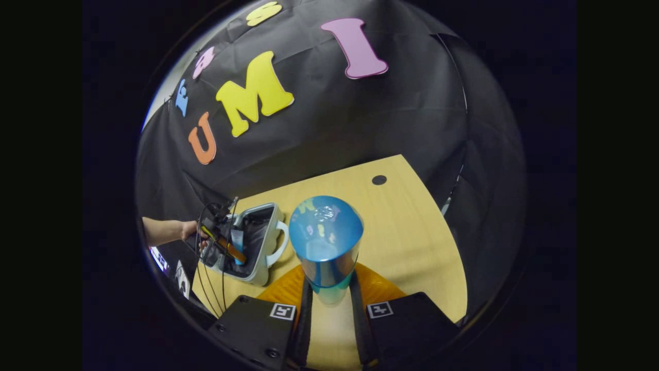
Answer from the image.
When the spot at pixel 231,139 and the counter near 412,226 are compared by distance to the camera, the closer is the counter near 412,226.
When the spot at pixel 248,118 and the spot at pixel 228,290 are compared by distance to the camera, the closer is the spot at pixel 228,290.
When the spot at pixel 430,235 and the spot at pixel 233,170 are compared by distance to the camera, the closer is the spot at pixel 430,235.
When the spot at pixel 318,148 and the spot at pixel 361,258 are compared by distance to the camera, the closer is the spot at pixel 361,258.
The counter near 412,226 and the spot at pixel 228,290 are 68.6 centimetres apart.
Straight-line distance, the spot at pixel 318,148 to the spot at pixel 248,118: 34.1 centimetres.
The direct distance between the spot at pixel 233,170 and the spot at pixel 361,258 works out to 72.4 centimetres.
